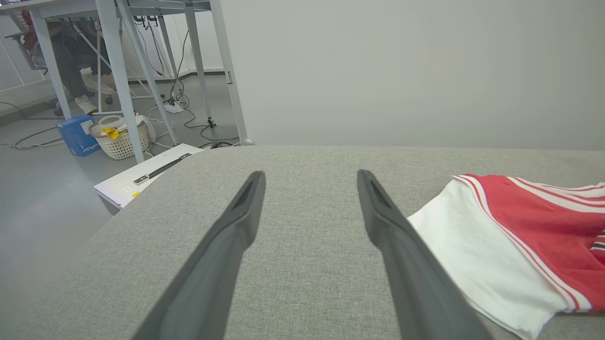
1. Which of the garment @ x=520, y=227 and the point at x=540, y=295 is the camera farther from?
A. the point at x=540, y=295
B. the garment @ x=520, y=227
B
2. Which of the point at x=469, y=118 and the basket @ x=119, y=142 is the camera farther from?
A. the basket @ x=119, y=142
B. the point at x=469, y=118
A
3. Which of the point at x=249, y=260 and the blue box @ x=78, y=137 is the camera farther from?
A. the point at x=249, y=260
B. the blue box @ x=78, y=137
B
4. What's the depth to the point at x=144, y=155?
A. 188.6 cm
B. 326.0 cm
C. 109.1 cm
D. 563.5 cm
C
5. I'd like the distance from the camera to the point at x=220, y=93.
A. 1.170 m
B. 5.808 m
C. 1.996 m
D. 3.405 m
C
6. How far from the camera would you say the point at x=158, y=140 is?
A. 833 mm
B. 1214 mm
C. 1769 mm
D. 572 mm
B
